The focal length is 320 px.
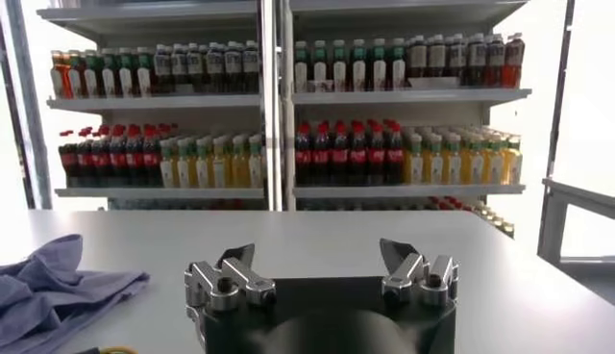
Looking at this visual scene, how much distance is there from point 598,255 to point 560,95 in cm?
136.0

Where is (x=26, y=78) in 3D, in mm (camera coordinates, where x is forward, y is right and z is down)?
(1892, -1702, -611)

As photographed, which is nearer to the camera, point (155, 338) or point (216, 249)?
point (155, 338)

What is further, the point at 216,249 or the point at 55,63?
the point at 55,63

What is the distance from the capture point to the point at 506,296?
1.281 feet

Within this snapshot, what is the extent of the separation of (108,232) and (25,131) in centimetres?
194.4

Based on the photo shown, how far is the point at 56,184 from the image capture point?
201.8cm

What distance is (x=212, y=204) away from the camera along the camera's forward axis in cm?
147.5

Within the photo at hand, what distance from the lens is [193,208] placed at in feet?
4.998

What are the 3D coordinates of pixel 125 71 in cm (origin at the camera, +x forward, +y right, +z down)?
(126.1, -74.0, -43.4)

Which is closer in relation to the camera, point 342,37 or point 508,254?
point 508,254

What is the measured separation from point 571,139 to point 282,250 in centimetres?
184.0

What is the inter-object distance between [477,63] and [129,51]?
4.427ft

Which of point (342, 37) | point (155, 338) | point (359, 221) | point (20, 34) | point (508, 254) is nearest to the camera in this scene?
point (155, 338)

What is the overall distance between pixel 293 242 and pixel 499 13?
1359 mm

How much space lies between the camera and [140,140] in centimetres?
129.5

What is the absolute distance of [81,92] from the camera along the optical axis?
129.7 centimetres

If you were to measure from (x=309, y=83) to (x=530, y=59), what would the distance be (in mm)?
1109

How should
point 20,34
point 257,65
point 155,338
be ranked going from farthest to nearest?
1. point 20,34
2. point 257,65
3. point 155,338

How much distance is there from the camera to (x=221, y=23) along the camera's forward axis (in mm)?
1344

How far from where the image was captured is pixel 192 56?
1.241 metres

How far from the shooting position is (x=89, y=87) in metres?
1.285

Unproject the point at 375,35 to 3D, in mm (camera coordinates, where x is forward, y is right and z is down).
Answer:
(1440, 291, -659)
